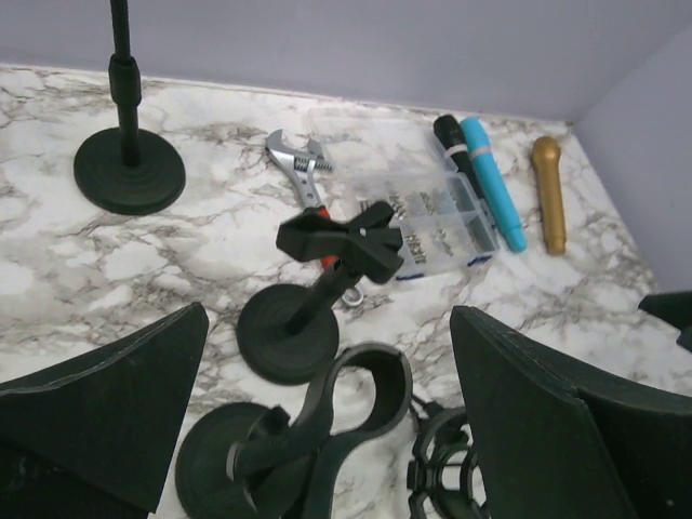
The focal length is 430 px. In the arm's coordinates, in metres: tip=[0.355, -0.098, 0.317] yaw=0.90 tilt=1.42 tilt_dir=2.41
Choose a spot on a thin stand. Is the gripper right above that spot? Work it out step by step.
Thin stand: pixel (128, 170)
Going straight down, the gripper lands at: (222, 435)
Offset right in the image ≈ -0.137 m
Offset up in the image ≈ 0.254 m
Image right, in the arm's axes = (cos(yaw), sin(yaw)) = (cos(0.90), sin(0.90)) = (0.622, 0.783)
Image up, in the arm's axes = (-sin(yaw), cos(yaw)) = (-0.783, 0.622)
Move = offset right * image right + offset up * image up = -0.137 * (0.622, 0.783) + 0.254 * (-0.783, 0.622) = (-0.284, 0.051) m
Target = tip + move = (0.355, -0.098) + (-0.284, 0.051) = (0.071, -0.047) m
Length of the move = sqrt((-0.284)^2 + 0.051^2) = 0.289 m
Lined up (within 0.02 m)? 0.289 >= 0.02, so no
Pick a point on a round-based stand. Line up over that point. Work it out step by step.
Round-based stand: pixel (143, 189)
Going straight down, the gripper lands at: (222, 435)
Offset right in the image ≈ -0.118 m
Offset up in the image ≈ 0.236 m
Image right, in the arm's axes = (cos(yaw), sin(yaw)) = (cos(0.90), sin(0.90)) = (0.622, 0.783)
Image up, in the arm's axes = (-sin(yaw), cos(yaw)) = (-0.783, 0.622)
Move = offset right * image right + offset up * image up = -0.118 * (0.622, 0.783) + 0.236 * (-0.783, 0.622) = (-0.258, 0.054) m
Target = tip + move = (0.355, -0.098) + (-0.258, 0.054) = (0.097, -0.044) m
Length of the move = sqrt((-0.258)^2 + 0.054^2) = 0.264 m
Lined up before the move (within 0.02 m)? 0.264 >= 0.02, so no
